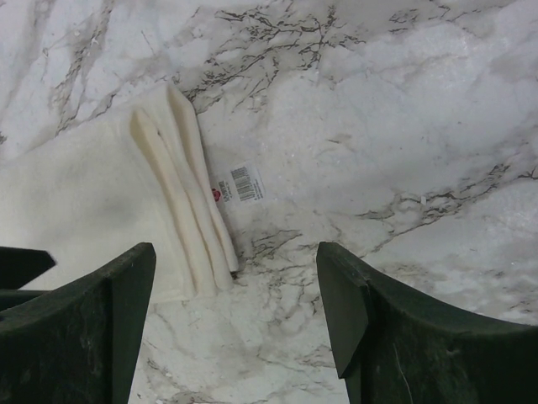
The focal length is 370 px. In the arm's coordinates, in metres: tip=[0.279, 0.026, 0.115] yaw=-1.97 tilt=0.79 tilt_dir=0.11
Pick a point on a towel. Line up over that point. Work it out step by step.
Towel: pixel (105, 191)
Where the gripper would land: (310, 203)
Offset right in the picture ≈ -0.182 m
Offset up in the picture ≈ -0.004 m
Picture right, in the arm's axes = (cos(yaw), sin(yaw)) = (cos(-1.97), sin(-1.97)) = (-0.389, -0.921)
Picture up, in the arm's axes = (-sin(yaw), cos(yaw)) = (0.921, -0.389)
Move = offset right × picture right + offset up × picture up = -0.182 × (-0.389, -0.921) + (-0.004) × (0.921, -0.389) = (0.067, 0.169) m
New position = tip + move = (0.279, 0.026) + (0.067, 0.169) = (0.346, 0.195) m
Distance to move = √(0.067² + 0.169²) = 0.182 m
Lined up to begin with (within 0.02 m)? 0.182 ≥ 0.02, so no
